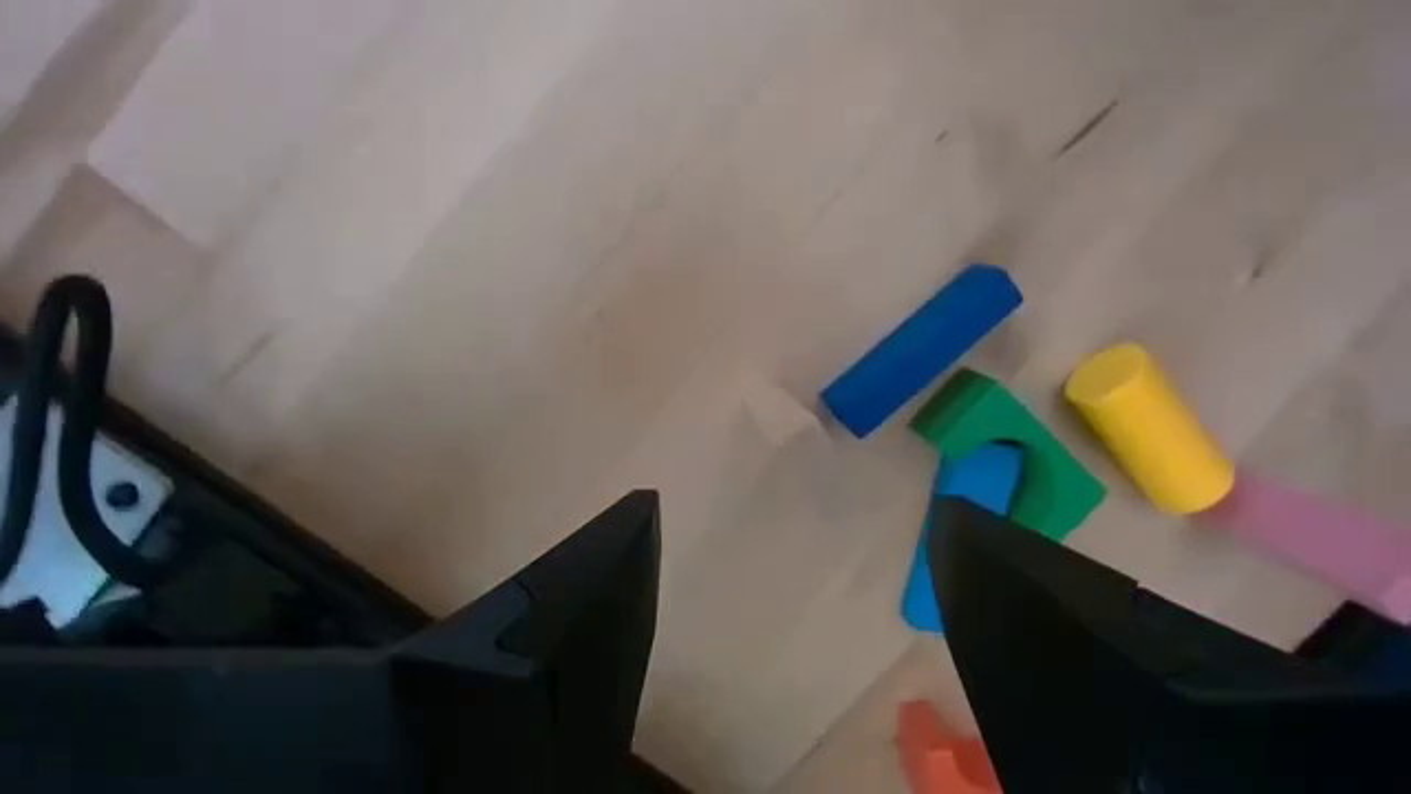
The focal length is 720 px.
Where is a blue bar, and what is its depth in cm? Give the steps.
Location: (922, 349)
Opposite edges: (838, 420), (1008, 273)
Size in the image = sqrt((1008 - 838)**2 + (420 - 273)**2) = 225 px
Real size ~ 7.3 cm
Distance = focal length * real size / size in the image = 720 * 7.3 / 225 = 23.4 cm
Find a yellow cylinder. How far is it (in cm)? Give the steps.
Location: (1147, 426)
Opposite edges: (1092, 356), (1208, 509)
Size in the image = sqrt((1208 - 1092)**2 + (509 - 356)**2) = 192 px
Real size ~ 6.7 cm
Distance = focal length * real size / size in the image = 720 * 6.7 / 192 = 25.1 cm
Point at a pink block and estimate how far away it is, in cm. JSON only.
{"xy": [1323, 541], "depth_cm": 23.2}
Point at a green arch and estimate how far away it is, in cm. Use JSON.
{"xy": [1019, 459], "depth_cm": 24.7}
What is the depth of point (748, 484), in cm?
26.5
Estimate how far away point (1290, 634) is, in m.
0.308
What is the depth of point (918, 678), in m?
0.292
